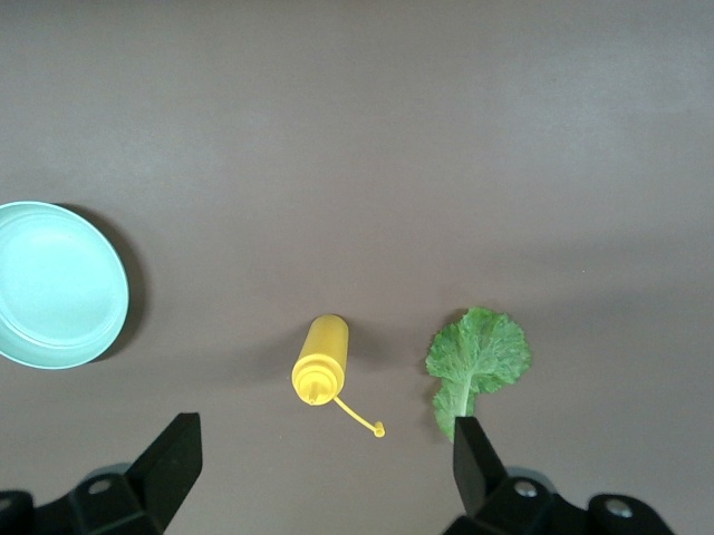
A hand sweeping in sideways from the left side of the frame would come level with which one first, the yellow bottle at pixel (318, 372) or the lettuce leaf at pixel (480, 353)? the yellow bottle
If this photo were rotated a quarter turn clockwise, would the lettuce leaf at pixel (480, 353) end up below or above the yellow bottle at pixel (318, 372)? below
